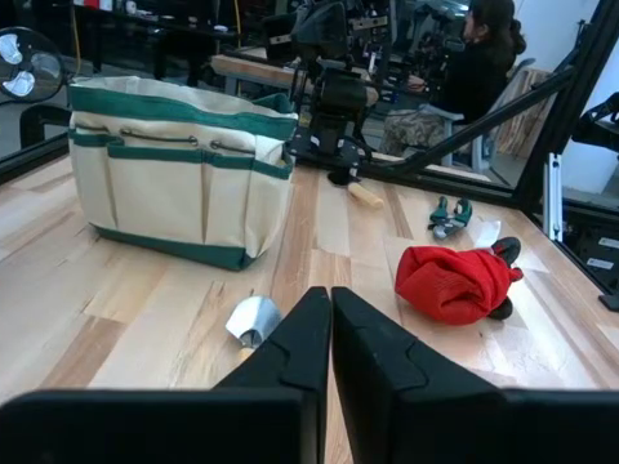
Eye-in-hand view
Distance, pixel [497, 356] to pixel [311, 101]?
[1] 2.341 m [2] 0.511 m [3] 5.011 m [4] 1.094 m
2
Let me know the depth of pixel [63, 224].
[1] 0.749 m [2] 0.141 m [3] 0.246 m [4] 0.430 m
4
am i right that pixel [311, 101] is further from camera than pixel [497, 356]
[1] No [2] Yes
2
